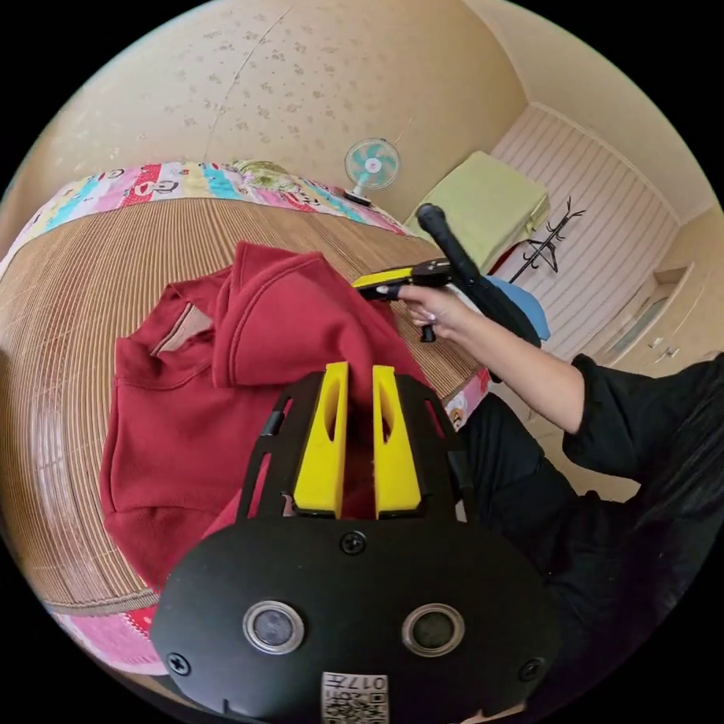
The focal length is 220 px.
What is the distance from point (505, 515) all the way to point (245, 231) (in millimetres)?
883

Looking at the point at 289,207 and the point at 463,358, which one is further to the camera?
the point at 289,207

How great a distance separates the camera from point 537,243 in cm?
172.9

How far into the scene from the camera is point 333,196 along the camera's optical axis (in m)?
1.17

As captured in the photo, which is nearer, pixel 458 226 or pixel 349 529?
pixel 349 529

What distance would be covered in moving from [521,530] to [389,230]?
4.435ft

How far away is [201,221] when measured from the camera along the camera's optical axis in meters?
0.41

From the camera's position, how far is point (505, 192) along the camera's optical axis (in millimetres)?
1530

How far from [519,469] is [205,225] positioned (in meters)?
0.95

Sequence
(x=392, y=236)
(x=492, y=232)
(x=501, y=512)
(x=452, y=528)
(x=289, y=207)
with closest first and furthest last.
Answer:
(x=452, y=528), (x=501, y=512), (x=289, y=207), (x=392, y=236), (x=492, y=232)

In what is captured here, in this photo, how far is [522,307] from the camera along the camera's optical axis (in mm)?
776

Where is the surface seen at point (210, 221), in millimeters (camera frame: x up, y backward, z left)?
(371, -432, 395)

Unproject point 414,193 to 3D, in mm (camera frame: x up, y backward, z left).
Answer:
(1674, -1798, -514)

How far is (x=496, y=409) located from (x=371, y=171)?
5.222 feet

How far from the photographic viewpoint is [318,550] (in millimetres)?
43

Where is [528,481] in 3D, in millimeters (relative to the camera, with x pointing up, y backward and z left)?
(-261, -365, -371)

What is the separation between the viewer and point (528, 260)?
6.037 ft

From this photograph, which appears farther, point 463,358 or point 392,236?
point 392,236

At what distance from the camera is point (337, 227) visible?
2.562ft

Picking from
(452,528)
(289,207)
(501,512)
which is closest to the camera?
(452,528)

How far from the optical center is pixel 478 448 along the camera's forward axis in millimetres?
486

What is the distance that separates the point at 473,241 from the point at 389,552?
95.39 inches

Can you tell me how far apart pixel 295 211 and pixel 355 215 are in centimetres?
43.4
